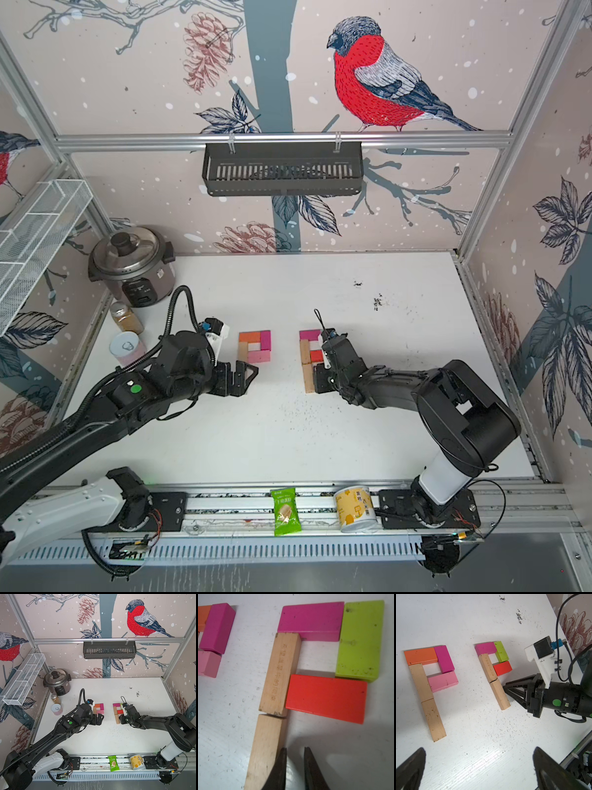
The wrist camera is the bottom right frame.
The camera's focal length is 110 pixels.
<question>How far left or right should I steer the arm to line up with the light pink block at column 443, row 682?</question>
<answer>7.5 centimetres left</answer>
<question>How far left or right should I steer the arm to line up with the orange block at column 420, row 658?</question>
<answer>12.3 centimetres left</answer>
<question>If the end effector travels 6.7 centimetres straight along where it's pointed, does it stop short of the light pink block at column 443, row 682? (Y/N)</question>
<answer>Y</answer>
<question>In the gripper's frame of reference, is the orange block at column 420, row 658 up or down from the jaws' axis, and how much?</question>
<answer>3.9 centimetres up</answer>
